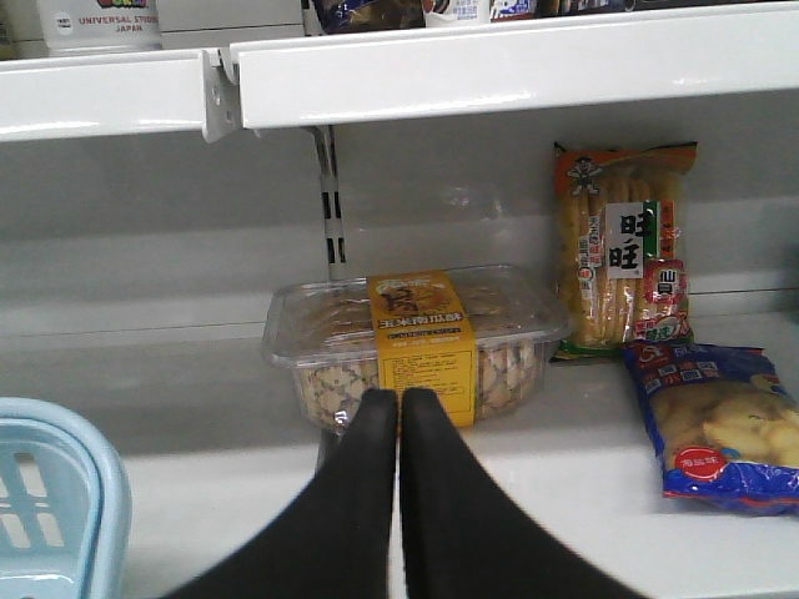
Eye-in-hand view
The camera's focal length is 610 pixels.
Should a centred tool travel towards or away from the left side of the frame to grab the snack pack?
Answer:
away from
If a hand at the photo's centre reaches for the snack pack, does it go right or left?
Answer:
right
